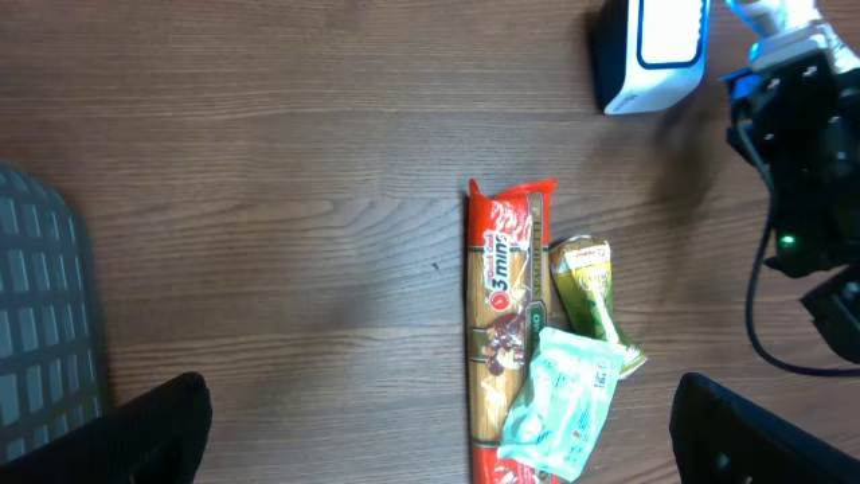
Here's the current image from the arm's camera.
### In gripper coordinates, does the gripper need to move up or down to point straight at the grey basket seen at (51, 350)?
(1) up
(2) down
(2) down

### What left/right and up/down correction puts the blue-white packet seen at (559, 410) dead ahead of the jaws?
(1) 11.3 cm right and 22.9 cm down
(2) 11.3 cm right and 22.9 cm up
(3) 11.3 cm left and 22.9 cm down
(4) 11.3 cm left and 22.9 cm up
(1) 11.3 cm right and 22.9 cm down

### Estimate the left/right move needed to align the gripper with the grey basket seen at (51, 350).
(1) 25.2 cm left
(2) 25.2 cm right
(1) 25.2 cm left

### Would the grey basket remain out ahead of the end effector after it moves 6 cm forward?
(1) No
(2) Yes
(2) Yes

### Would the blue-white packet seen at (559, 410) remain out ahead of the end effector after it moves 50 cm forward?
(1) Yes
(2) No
(2) No

